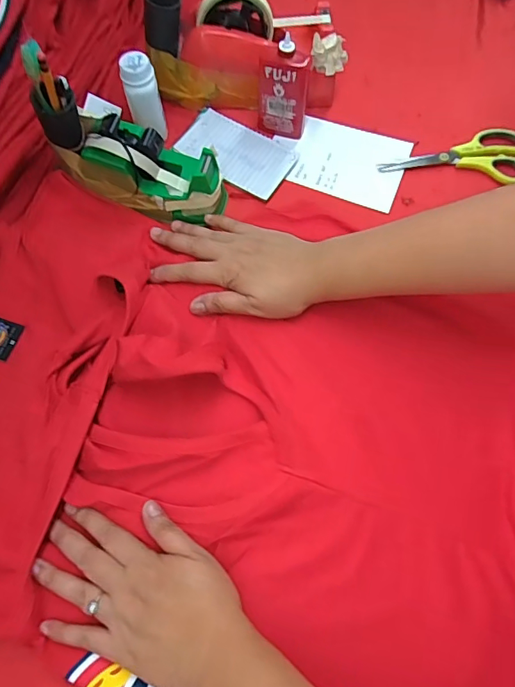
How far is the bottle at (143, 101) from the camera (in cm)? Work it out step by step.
Endpoints: (143, 52), (163, 140)
True size ≈ 10.2 cm
Apparent size = √((163 − 143)² + (140 − 52)²) = 90 px
Focal length ≈ 460 px
Depth = focal length × true size ÷ apparent size = 460 × 10.2 ÷ 90 = 52.1 cm
